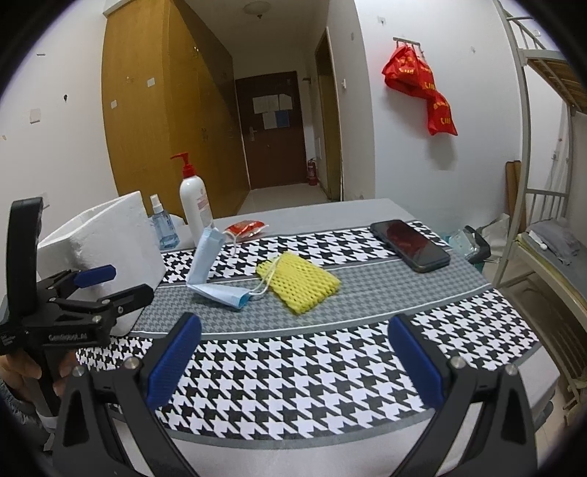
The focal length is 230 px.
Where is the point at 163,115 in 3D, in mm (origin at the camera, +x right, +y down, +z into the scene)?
(-852, -879, 1089)

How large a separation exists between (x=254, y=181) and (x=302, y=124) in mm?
1314

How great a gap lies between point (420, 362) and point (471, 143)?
71.73 inches

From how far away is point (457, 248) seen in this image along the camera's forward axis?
4.214ft

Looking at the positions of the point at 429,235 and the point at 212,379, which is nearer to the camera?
the point at 212,379

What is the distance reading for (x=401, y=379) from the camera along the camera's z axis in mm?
165

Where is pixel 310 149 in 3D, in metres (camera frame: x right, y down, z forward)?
(0.285, -1.730, 3.595)

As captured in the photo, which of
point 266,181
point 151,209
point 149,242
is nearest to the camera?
point 149,242

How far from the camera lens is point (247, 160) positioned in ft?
11.93

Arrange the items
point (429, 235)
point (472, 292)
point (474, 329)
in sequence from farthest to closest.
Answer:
point (429, 235)
point (472, 292)
point (474, 329)

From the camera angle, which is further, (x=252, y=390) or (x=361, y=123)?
(x=361, y=123)

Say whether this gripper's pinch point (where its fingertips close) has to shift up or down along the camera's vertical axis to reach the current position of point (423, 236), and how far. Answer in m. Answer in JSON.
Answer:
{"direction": "up", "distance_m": 0.061}

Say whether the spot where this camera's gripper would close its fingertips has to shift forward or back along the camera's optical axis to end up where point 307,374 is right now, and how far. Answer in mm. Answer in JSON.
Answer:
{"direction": "forward", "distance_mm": 59}

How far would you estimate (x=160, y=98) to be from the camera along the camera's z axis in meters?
1.02

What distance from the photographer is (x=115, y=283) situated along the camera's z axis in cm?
22.5

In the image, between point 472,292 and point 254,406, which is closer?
point 254,406

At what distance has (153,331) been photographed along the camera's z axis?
0.25 meters

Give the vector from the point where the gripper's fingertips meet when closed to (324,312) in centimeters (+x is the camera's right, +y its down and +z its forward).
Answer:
(3.5, 3.7, 12.9)

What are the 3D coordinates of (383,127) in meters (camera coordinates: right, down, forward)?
(0.527, -0.721, 1.115)

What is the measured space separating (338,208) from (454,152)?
4.319ft

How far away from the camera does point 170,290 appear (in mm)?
326

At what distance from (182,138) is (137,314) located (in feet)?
5.10

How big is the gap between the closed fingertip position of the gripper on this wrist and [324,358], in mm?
105

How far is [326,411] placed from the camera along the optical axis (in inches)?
5.99

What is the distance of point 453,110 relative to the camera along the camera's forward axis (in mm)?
1010

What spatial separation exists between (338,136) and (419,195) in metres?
1.56

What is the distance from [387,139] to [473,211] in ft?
3.26
